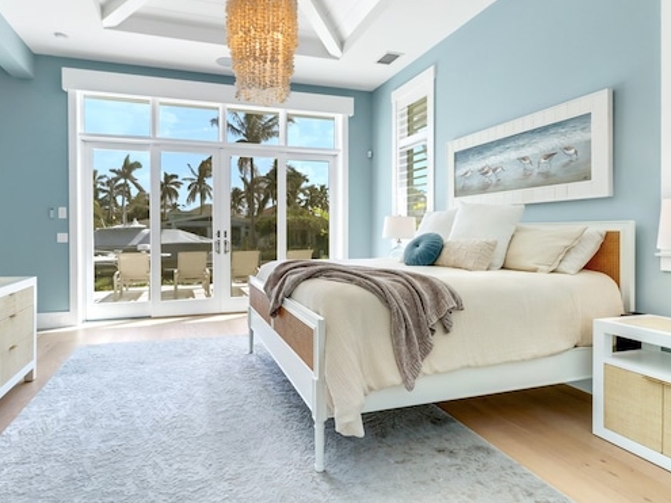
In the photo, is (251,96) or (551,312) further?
(251,96)

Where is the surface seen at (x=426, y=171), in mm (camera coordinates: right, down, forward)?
(976, -877, 4493)

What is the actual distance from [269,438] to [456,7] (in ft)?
12.1

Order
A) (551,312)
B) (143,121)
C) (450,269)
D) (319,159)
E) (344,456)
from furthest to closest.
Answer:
(319,159) → (143,121) → (450,269) → (551,312) → (344,456)

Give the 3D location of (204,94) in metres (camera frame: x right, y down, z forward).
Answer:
(-1.56, -1.86, 4.65)

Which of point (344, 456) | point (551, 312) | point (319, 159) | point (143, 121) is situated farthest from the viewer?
point (319, 159)

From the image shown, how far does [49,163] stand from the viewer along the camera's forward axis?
4.13 meters

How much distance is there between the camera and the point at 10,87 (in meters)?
3.99

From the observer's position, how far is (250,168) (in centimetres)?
504

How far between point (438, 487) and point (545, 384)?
95 centimetres

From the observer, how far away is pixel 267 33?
2.61m

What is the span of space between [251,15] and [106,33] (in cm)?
209

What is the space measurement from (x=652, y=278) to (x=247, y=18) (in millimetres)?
2912

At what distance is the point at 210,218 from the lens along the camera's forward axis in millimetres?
4873

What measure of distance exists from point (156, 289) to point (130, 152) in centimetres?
164

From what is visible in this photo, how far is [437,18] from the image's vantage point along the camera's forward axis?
3699mm

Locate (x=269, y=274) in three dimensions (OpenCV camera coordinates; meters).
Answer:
(-0.48, 0.16, 2.83)

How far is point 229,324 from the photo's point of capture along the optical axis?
14.4 ft

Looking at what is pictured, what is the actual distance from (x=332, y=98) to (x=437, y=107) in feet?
5.09

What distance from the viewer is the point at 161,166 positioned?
4.65 metres

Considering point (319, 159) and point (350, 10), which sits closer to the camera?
point (350, 10)

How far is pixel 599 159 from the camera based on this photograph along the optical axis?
8.86 ft

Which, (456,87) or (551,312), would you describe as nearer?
(551,312)
